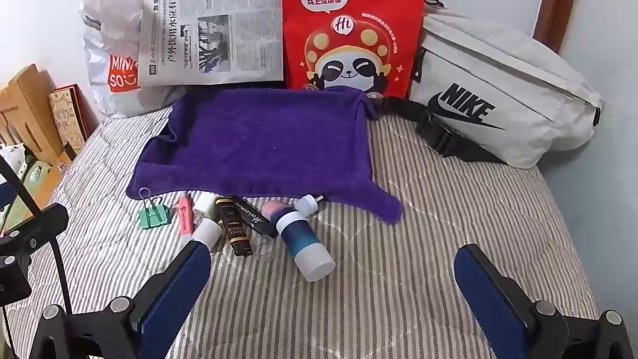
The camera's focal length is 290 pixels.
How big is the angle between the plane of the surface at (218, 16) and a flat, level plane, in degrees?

79

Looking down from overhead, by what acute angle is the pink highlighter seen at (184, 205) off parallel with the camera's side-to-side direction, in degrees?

74

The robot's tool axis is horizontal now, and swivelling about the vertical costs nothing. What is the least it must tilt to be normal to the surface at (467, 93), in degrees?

11

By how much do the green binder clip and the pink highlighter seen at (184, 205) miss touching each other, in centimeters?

1.5

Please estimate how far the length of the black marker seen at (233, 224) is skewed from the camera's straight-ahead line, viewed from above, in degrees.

27

